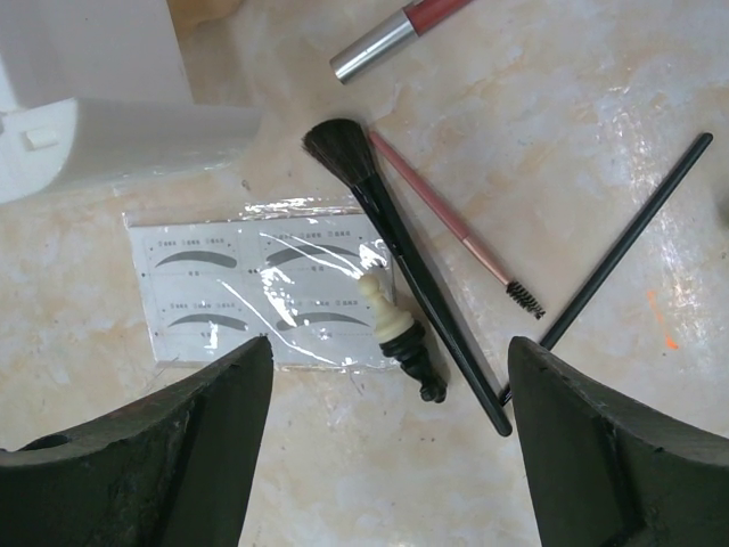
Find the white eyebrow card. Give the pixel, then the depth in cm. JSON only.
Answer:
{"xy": [251, 291], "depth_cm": 27.5}

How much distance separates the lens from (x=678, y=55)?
18.8cm

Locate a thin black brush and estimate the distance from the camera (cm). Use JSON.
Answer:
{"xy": [627, 234], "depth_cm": 20.8}

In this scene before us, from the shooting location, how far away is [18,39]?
10.9cm

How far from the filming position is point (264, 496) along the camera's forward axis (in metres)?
0.310

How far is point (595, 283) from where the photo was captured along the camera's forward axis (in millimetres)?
217

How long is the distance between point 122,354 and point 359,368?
154 millimetres

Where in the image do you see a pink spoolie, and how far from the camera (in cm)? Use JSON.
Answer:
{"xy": [458, 230], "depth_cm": 22.9}

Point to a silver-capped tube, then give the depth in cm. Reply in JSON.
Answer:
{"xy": [399, 29], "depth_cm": 20.8}

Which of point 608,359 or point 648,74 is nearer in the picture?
point 648,74

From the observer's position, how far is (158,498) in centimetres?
7.9

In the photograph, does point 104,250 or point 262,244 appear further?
point 104,250

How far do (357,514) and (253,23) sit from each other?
0.272 metres

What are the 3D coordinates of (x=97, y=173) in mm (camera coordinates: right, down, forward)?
(-63, -23, 121)

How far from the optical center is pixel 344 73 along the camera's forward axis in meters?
0.221

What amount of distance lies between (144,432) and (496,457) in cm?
21.8

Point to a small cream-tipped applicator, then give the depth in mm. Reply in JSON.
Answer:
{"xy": [399, 325], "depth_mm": 234}

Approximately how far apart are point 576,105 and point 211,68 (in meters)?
0.176

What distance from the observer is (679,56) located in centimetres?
18.8

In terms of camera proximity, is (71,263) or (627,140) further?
(71,263)

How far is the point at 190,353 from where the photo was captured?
298 millimetres

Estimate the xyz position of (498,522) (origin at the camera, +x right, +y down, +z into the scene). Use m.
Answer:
(0.074, 0.138, 0.265)
